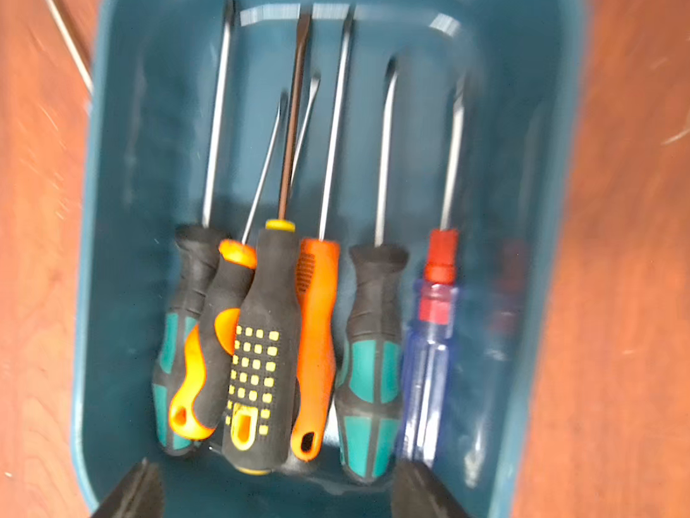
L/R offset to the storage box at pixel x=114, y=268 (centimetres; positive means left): 7
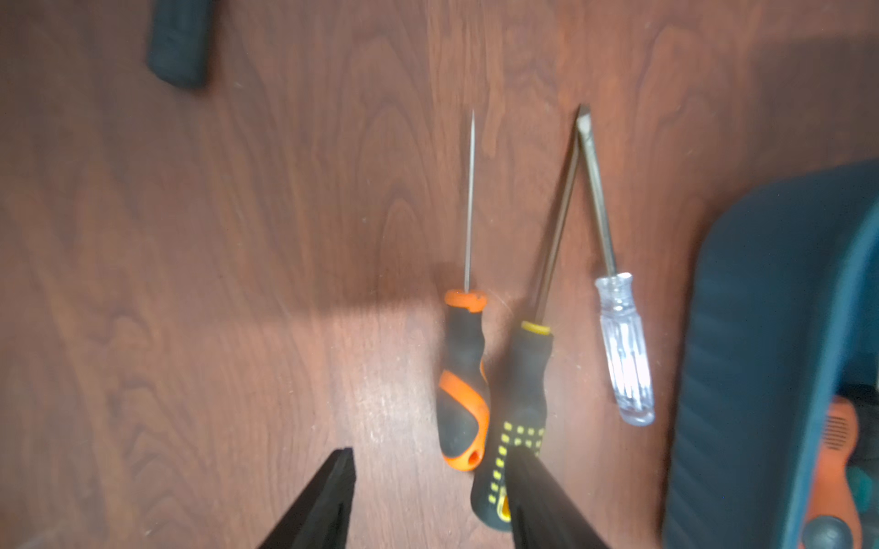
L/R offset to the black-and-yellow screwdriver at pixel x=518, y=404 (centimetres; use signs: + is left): -4
